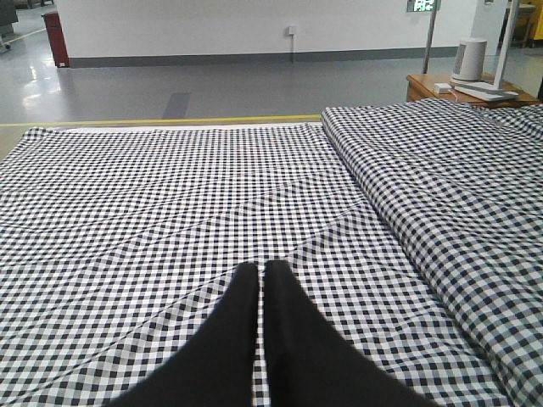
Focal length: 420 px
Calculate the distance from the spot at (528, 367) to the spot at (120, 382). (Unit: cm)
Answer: It's about 53.7 cm.
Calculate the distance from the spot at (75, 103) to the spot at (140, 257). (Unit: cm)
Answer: It's about 326.4 cm.
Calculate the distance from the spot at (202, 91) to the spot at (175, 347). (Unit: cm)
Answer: It's about 348.1 cm.
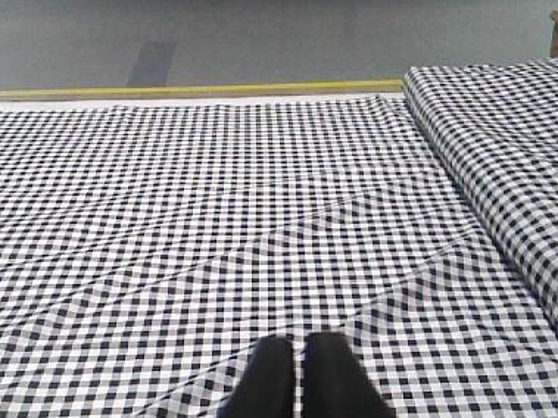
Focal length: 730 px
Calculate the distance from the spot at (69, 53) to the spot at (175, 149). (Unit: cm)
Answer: It's about 268.8 cm.
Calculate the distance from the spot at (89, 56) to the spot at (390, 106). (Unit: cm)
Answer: It's about 257.8 cm.
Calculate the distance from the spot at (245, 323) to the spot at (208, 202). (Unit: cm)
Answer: It's about 31.0 cm.
